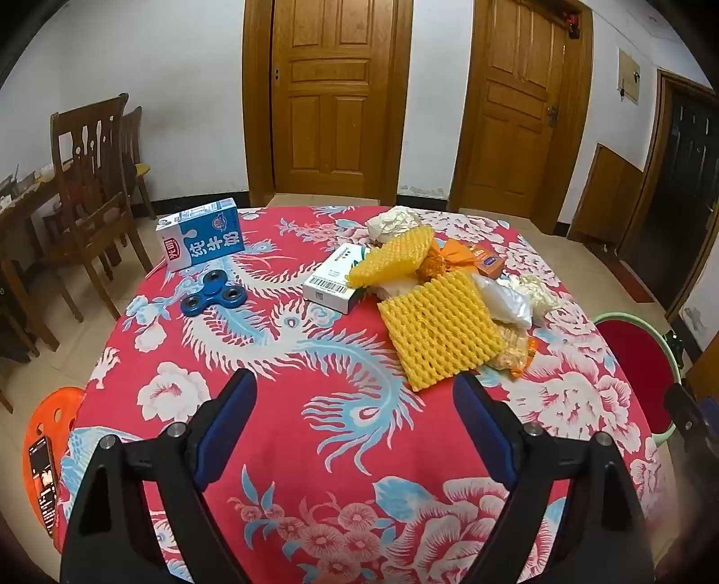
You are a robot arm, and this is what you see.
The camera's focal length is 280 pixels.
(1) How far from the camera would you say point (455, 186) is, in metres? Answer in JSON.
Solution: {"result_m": 1.65}
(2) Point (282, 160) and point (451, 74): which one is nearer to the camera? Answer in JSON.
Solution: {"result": "point (451, 74)"}
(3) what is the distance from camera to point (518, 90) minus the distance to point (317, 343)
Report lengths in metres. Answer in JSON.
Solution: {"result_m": 1.06}
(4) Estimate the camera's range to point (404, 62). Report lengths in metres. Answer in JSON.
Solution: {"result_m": 1.12}
